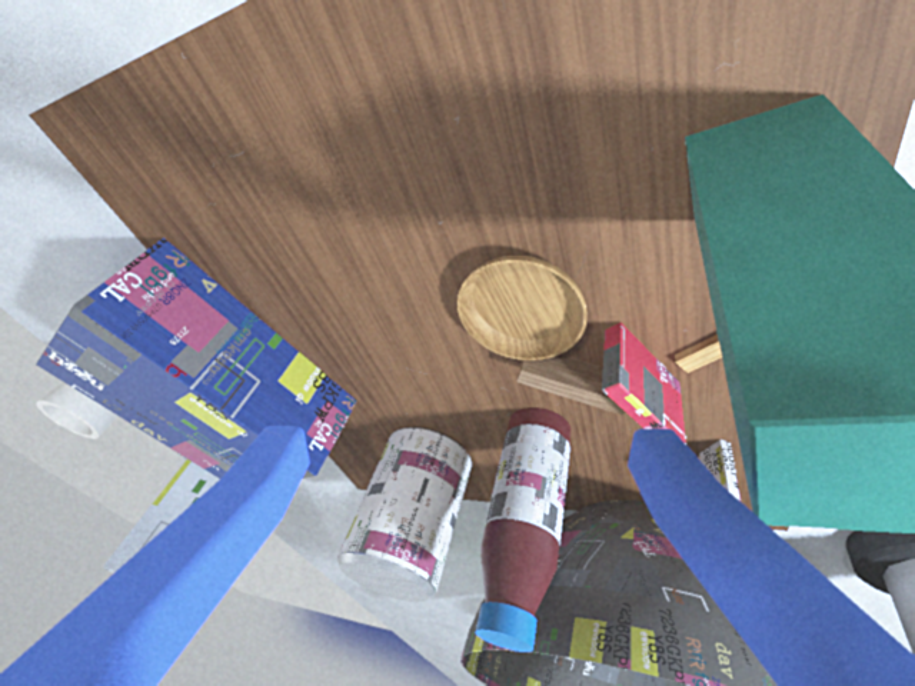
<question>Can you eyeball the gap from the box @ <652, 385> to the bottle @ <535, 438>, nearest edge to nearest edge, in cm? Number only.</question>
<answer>7.0</answer>
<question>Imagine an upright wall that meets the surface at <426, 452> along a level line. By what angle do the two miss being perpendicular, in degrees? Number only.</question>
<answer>90</answer>
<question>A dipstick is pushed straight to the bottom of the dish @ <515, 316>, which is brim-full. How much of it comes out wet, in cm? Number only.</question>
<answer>1.0</answer>
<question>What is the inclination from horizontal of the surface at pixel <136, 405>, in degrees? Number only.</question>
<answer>0</answer>
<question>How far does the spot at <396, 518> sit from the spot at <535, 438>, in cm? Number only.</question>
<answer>11.1</answer>
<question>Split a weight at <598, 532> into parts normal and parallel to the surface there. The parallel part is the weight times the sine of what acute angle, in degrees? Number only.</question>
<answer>55</answer>
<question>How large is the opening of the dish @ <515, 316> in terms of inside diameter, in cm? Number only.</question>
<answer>6.5</answer>
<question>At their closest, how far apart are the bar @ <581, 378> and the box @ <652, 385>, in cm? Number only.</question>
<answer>1.0</answer>
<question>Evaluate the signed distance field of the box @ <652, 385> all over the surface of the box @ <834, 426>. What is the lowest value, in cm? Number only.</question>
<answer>6.4</answer>
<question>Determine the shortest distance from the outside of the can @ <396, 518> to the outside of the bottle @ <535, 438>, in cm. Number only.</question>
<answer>5.0</answer>
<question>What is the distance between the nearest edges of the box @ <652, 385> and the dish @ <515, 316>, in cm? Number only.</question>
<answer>1.3</answer>
